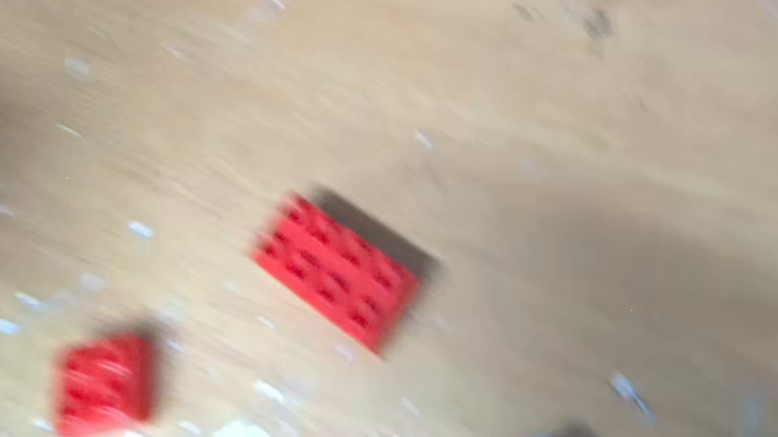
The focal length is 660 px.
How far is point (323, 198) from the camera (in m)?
0.29
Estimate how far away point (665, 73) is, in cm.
29.1
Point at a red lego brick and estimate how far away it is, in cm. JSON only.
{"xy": [316, 254], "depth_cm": 26.2}
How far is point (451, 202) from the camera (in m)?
0.28
